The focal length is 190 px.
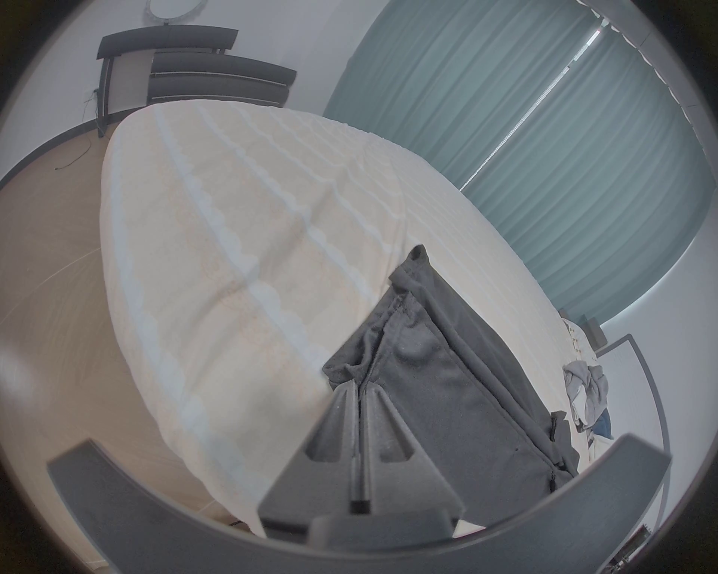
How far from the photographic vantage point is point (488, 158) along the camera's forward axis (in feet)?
3.61

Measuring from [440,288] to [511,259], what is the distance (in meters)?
0.74

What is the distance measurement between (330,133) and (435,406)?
0.57 metres

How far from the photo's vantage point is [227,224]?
0.435 feet

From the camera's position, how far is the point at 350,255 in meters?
0.19

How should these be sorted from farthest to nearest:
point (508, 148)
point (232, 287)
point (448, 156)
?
point (448, 156) > point (508, 148) > point (232, 287)

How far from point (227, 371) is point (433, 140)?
184.2 cm

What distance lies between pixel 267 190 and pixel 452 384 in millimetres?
257

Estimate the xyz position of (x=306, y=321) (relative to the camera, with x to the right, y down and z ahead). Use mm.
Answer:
(-35, 23, 128)

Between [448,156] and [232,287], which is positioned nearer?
[232,287]

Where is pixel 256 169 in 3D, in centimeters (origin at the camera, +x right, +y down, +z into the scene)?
(-11.9, -13.8, 18.9)

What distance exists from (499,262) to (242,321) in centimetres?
65.2

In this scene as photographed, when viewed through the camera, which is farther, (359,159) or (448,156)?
(448,156)

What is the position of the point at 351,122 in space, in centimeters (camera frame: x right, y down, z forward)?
(-6.7, -169.1, 161.9)

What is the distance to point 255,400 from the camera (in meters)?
0.09

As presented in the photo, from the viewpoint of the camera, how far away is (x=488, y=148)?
1.07 m

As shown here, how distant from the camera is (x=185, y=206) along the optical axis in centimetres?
11.9

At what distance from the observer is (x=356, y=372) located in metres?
0.11

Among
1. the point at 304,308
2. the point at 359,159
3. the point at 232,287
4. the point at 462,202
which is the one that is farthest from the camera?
the point at 462,202

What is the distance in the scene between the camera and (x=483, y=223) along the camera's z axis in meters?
0.76

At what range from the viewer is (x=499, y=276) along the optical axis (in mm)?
428

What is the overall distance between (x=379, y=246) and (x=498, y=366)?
0.646 feet

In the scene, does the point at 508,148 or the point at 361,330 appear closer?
the point at 361,330
